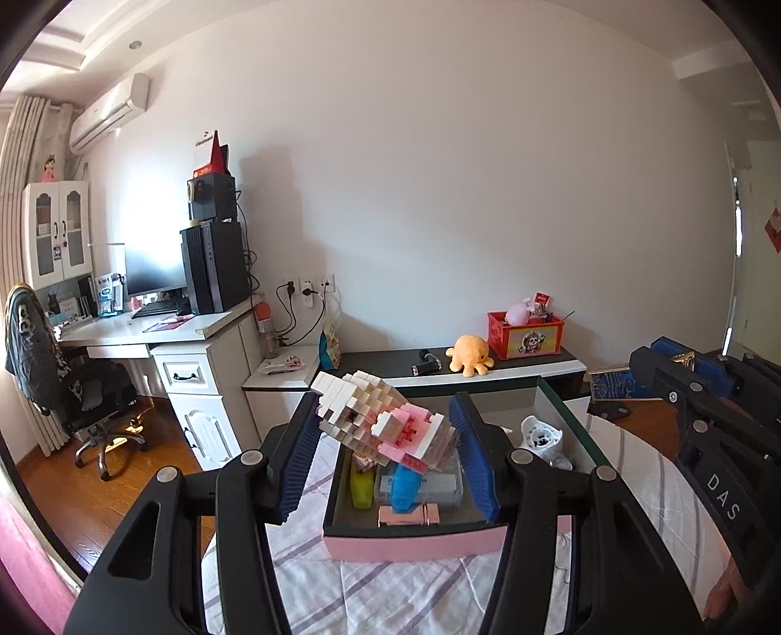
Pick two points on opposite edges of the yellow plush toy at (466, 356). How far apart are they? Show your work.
Actual span ≈ 16.6 cm
Opposite edges: (451, 361), (489, 350)
Apparent span = √((489 − 451)² + (361 − 350)²) = 40 px
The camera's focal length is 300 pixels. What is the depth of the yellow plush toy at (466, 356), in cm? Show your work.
Depth = focal length × actual span / apparent span = 300 × 16.6 / 40 = 124.5 cm
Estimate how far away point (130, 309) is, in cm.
140.8
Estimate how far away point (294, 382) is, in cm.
113.6
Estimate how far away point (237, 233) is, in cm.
122.0
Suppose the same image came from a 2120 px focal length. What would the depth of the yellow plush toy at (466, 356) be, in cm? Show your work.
Depth = focal length × actual span / apparent span = 2120 × 16.6 / 40 = 879.8 cm
